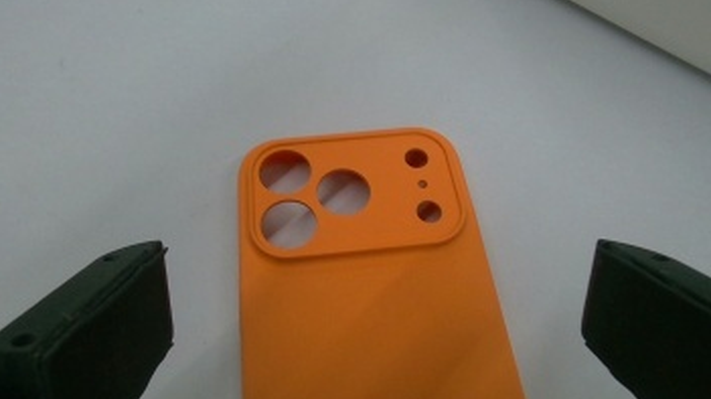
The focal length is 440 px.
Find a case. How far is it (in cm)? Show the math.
Location: (377, 323)
Endpoints: (242, 307), (497, 300)
Span in pixels = sqrt((497 - 242)^2 + (307 - 300)^2) = 255 px
True span ≈ 7.5 cm
Depth = focal length * true span / span in pixels = 440 * 7.5 / 255 = 12.9 cm
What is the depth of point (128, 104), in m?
0.173
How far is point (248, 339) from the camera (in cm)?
12.3
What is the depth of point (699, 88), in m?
0.175
